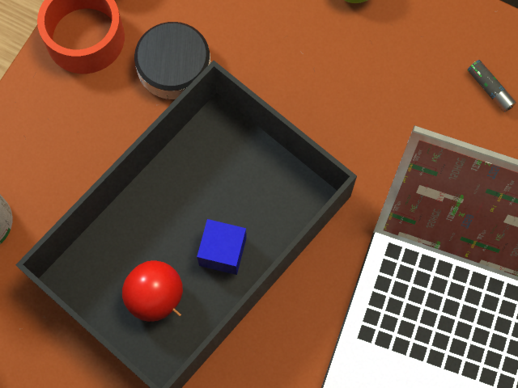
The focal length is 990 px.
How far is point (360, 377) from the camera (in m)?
1.025
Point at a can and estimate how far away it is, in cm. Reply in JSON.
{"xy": [171, 58], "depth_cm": 110.6}
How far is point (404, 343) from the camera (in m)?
1.035
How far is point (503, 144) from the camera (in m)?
1.114
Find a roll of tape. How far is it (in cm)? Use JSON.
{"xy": [87, 56], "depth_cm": 109.6}
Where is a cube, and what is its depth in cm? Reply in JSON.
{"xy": [222, 246], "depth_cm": 103.2}
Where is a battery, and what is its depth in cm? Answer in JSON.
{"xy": [491, 86], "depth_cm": 111.6}
